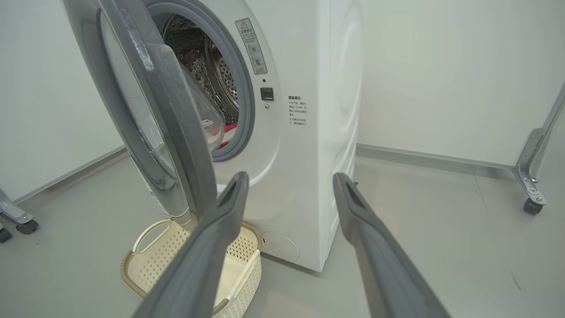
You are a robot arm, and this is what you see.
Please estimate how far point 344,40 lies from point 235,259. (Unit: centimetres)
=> 50.5 centimetres.
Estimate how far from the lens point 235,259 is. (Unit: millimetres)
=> 519 millimetres.
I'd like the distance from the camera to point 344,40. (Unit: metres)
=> 0.332 metres.
